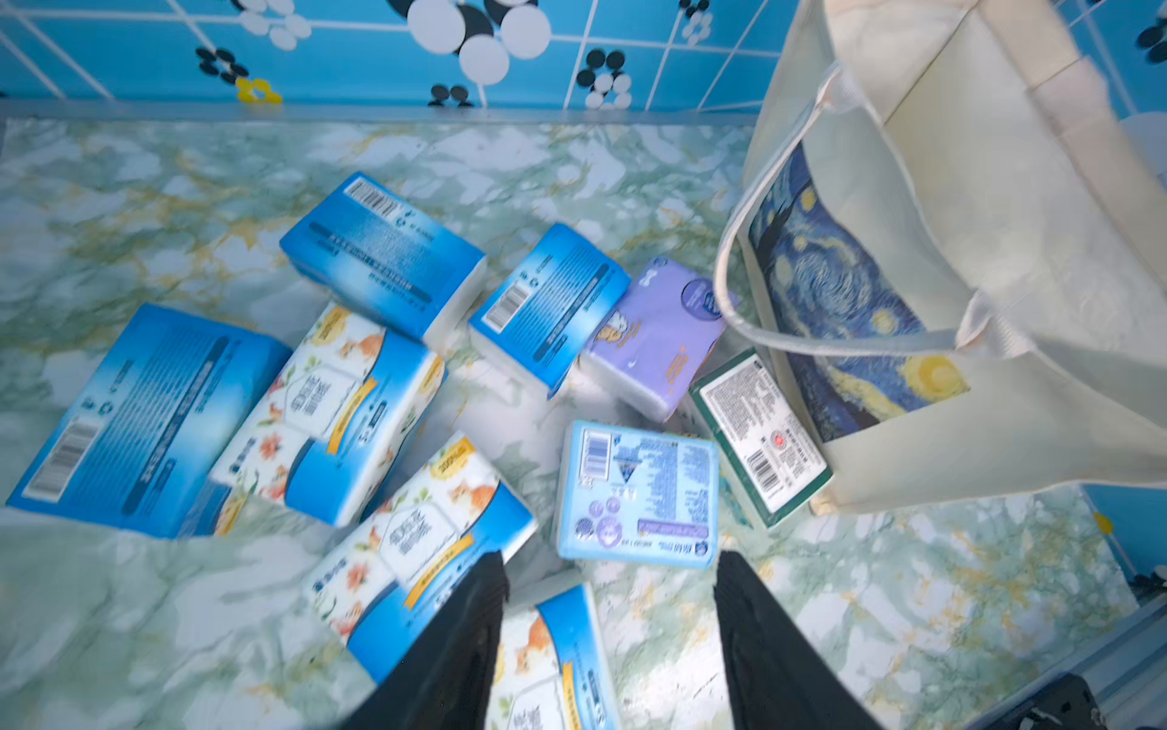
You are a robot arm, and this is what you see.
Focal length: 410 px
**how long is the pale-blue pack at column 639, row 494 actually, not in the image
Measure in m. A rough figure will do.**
I'd put the pale-blue pack at column 639, row 494 at 0.14 m.

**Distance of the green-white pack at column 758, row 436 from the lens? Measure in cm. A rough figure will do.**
Looks like 39 cm.

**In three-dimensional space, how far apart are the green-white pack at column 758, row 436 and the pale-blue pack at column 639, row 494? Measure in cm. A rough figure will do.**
Looks like 13 cm.

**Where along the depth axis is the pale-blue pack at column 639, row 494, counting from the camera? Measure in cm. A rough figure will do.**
Its depth is about 34 cm.

